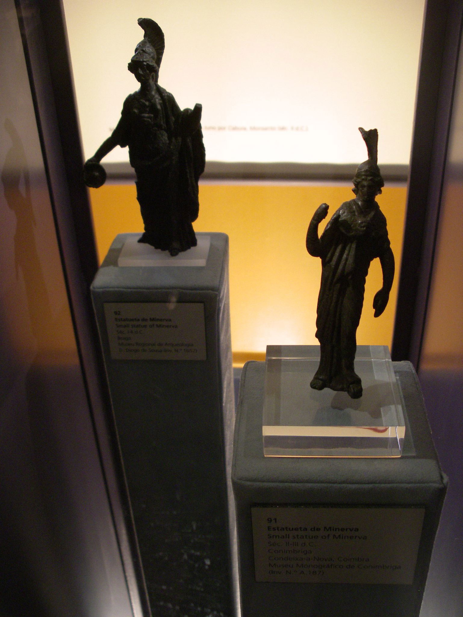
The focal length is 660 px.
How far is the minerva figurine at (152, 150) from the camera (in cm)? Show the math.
Endpoints: (162, 31), (140, 242)
True size ≈ 20.0 cm
Size in pixels = √((162 - 140)² + (242 - 31)²) = 212 px
Depth = focal length · true size / size in pixels = 660 · 20.0 / 212 = 62.3 cm
